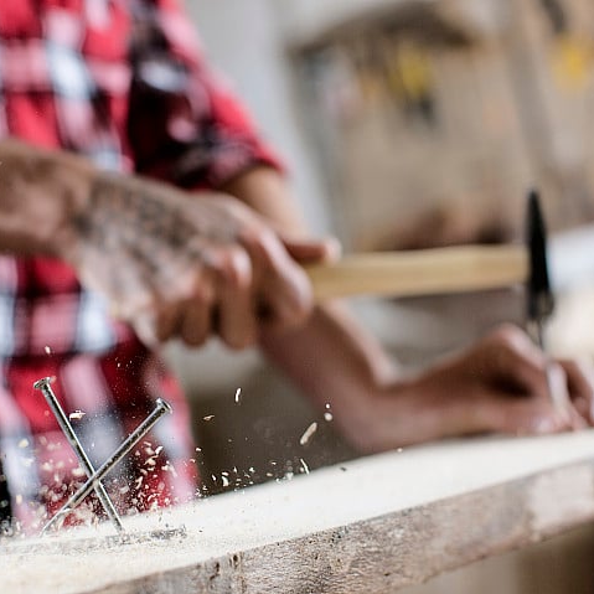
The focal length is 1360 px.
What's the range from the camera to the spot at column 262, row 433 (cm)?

about 75.2 centimetres

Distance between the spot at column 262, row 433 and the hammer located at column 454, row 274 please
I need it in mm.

about 285 millimetres

